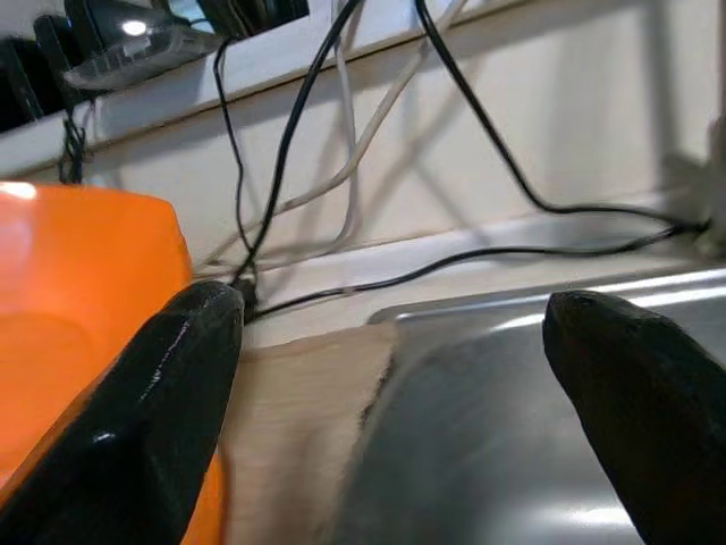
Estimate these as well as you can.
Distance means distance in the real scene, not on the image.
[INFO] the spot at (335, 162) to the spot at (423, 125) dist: 9 cm.
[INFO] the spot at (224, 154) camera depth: 45 cm.
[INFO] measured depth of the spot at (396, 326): 32 cm.
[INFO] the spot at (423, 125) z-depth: 39 cm.
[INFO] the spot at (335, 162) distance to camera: 43 cm.
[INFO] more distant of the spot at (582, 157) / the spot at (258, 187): The spot at (258, 187).
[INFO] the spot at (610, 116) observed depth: 36 cm.
